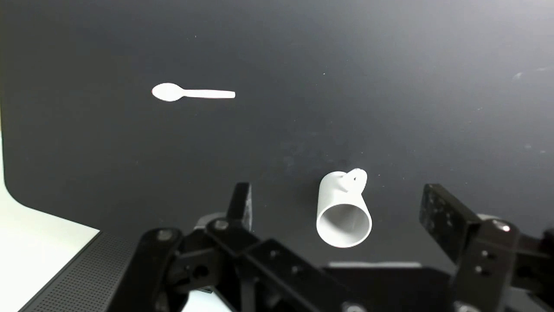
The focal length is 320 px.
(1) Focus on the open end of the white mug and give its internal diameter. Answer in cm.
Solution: About 7.6 cm.
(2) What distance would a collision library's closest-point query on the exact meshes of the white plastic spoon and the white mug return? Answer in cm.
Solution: About 21.8 cm.
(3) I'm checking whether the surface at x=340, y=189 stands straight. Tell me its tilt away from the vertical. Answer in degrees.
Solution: About 4 deg.
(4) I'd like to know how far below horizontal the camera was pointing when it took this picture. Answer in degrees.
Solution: About 67 deg.
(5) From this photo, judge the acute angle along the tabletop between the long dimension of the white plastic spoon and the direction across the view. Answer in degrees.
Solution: About 1 deg.
